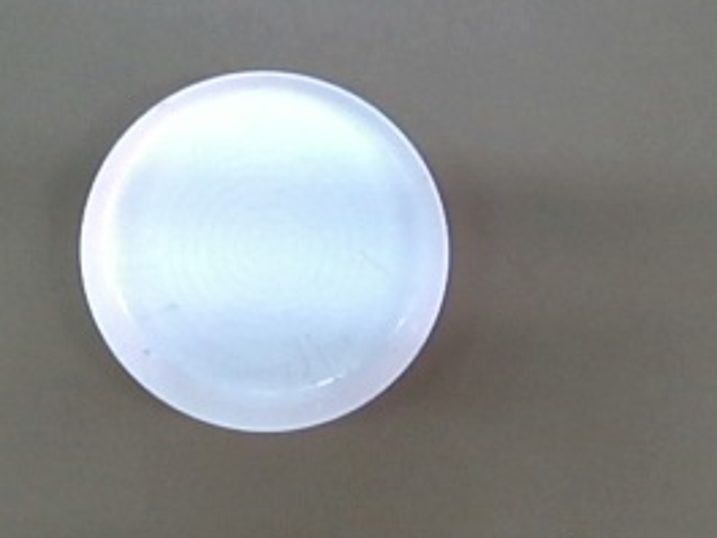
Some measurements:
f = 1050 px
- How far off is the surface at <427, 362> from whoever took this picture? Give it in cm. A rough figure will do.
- About 56 cm.
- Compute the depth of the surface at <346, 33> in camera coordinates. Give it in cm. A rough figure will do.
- Maybe 52 cm.
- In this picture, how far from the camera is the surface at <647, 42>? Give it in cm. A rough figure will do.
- 53 cm.
